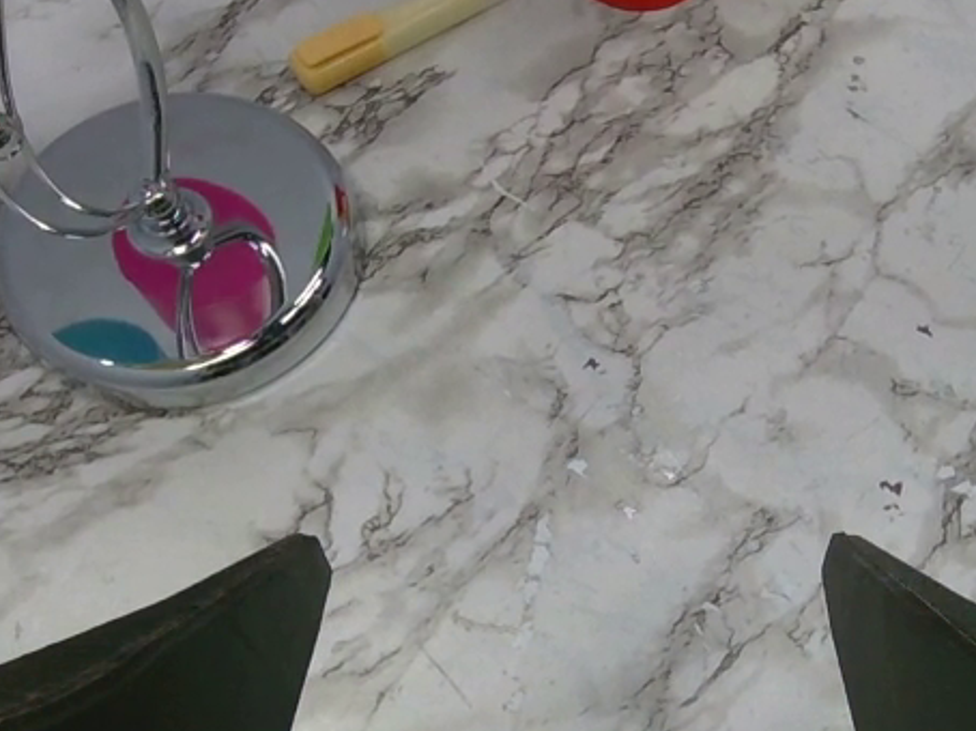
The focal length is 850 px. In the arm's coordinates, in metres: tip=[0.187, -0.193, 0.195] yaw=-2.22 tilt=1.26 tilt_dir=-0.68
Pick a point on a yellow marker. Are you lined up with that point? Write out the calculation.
Yellow marker: at (332, 59)
Spot straight below the gripper: (554, 677)
Offset right in the image ≈ -0.111 m
Offset up in the image ≈ 0.276 m
Image right, in the arm's axes = (cos(yaw), sin(yaw)) = (cos(-2.22), sin(-2.22)) = (-0.605, -0.797)
Image up, in the arm's axes = (-sin(yaw), cos(yaw)) = (0.797, -0.605)
Move = offset right × image right + offset up × image up = -0.111 × (-0.605, -0.797) + 0.276 × (0.797, -0.605) = (0.287, -0.079) m
New position = tip + move = (0.187, -0.193) + (0.287, -0.079) = (0.474, -0.272) m
Distance to move = √(0.287² + (-0.079)²) = 0.298 m
Lined up (within 0.02 m)? 0.298 ≥ 0.02, so no
